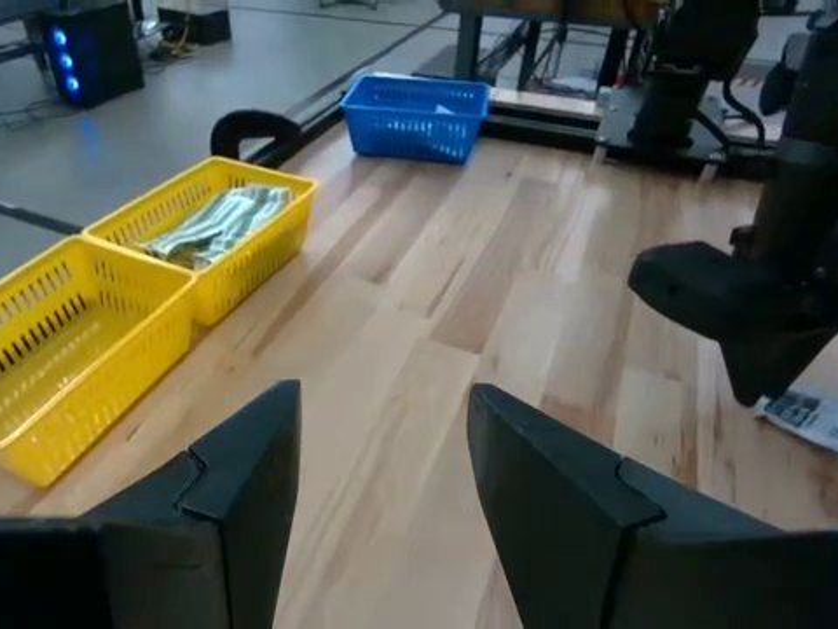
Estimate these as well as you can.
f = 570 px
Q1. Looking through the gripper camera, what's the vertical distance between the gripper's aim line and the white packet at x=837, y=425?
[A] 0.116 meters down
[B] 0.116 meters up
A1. A

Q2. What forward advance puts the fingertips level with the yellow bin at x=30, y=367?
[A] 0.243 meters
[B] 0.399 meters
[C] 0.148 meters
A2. A

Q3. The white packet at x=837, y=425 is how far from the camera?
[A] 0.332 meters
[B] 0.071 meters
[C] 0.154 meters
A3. A

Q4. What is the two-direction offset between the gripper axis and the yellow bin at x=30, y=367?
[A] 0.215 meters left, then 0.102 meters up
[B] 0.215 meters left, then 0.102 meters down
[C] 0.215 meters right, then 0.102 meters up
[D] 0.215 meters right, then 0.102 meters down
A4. B

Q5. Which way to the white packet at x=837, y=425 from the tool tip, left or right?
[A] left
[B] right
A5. B

